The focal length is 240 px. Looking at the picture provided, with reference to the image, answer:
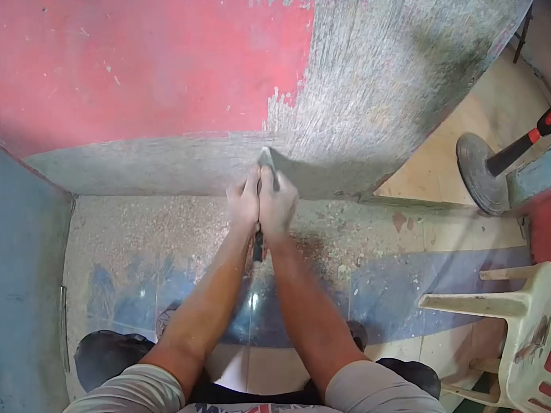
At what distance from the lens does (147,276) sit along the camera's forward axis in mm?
675

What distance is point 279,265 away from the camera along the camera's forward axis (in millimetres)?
429

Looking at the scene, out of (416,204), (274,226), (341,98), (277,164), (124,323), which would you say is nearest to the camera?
(341,98)

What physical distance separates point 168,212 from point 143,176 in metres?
0.17

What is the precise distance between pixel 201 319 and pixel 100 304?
1.929ft

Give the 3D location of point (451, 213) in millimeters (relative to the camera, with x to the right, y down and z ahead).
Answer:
(682, 21, 754)

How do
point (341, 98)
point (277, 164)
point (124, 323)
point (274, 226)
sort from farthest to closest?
point (124, 323) → point (277, 164) → point (274, 226) → point (341, 98)

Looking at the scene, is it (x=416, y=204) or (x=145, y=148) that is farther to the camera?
(x=416, y=204)

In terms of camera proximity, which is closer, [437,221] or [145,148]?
[145,148]

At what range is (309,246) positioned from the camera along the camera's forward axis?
724 millimetres

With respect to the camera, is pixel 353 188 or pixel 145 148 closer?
pixel 145 148

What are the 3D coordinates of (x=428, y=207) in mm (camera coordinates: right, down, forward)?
(559, -2, 758)

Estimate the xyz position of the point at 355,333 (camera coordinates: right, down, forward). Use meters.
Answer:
(0.250, 0.376, 0.631)

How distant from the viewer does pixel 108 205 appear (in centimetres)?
73.1

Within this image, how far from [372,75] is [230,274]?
383mm

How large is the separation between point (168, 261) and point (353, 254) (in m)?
0.58

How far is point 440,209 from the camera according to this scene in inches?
29.79

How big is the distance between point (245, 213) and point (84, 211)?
724mm

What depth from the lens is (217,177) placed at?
624 mm

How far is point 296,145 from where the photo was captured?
1.551 feet

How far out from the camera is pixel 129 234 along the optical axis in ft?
2.33

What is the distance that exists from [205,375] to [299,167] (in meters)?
0.65

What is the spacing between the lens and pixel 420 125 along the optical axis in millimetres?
379
